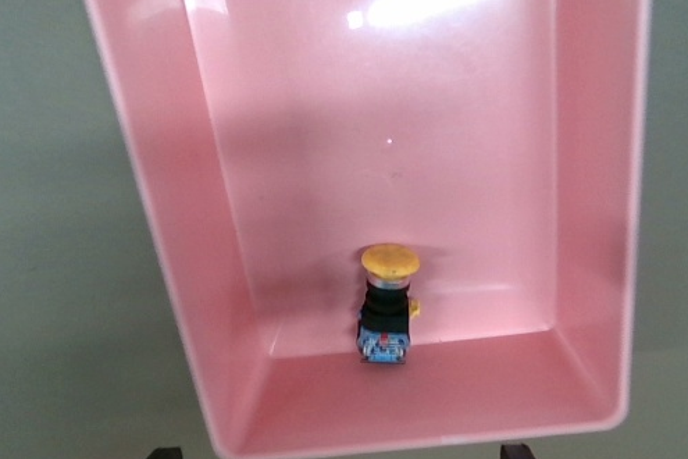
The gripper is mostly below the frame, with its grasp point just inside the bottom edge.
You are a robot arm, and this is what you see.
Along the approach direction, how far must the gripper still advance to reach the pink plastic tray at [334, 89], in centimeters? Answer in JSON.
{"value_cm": 18.8}
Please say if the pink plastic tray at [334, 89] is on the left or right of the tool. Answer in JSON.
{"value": "left"}
